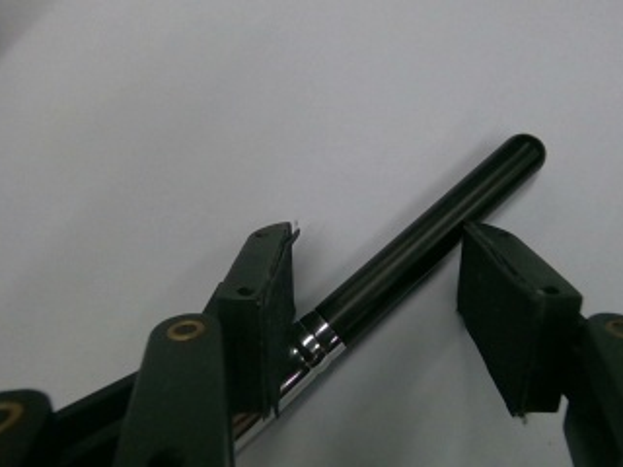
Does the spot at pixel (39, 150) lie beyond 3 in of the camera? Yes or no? Yes
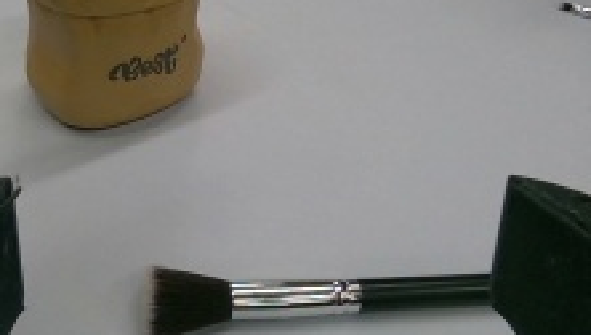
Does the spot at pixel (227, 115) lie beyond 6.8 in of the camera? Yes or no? Yes
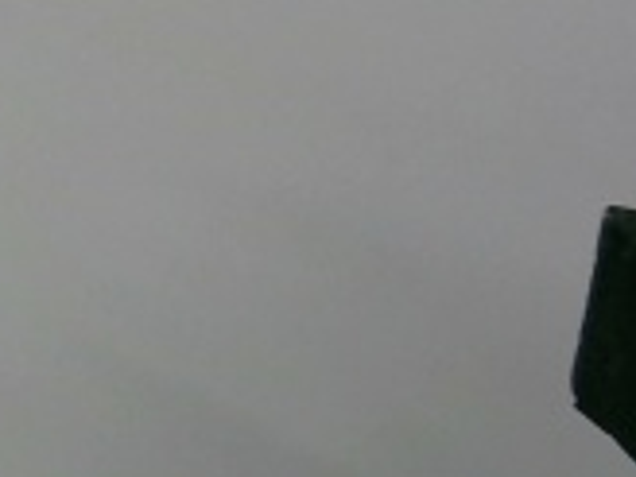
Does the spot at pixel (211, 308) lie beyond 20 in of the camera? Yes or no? No
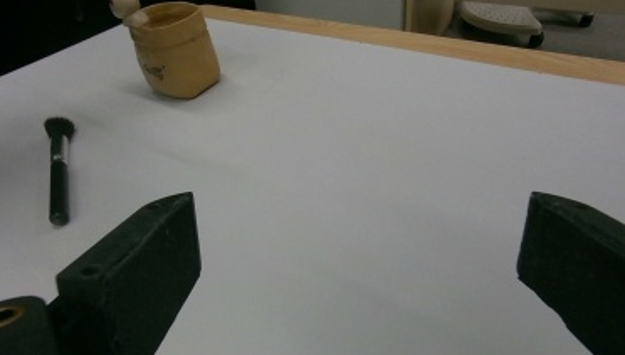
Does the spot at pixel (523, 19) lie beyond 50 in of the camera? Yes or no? Yes
